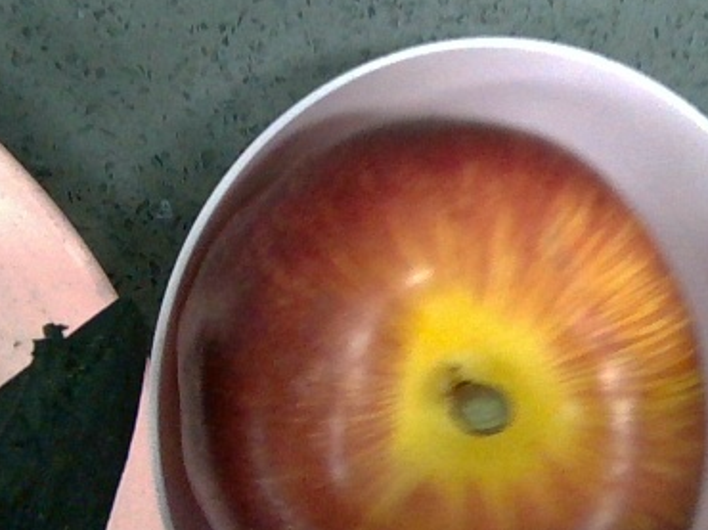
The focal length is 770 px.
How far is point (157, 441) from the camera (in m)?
0.095
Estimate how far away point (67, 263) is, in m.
0.125
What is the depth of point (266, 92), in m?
0.167
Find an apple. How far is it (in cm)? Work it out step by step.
Location: (439, 358)
Edges: (180, 377), (701, 377)
Span in the image = 701 - 180 = 521 px
Physical span ≈ 6.8 cm
Distance = focal length × physical span / span in the image = 770 × 6.8 / 521 = 10.0 cm
